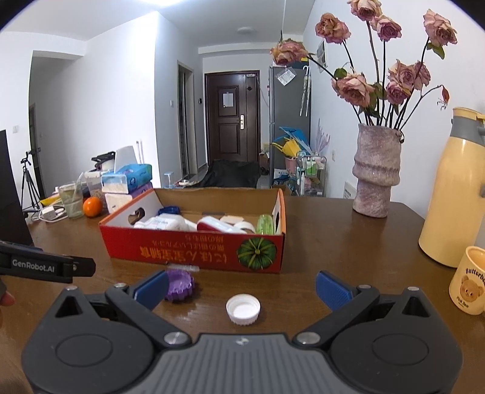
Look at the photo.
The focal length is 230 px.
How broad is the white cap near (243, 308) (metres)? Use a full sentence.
The breadth of the white cap near (243, 308) is about 0.041 m.

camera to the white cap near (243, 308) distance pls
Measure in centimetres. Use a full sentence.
In this image, the depth of the white cap near (243, 308) is roughly 26.3 cm.

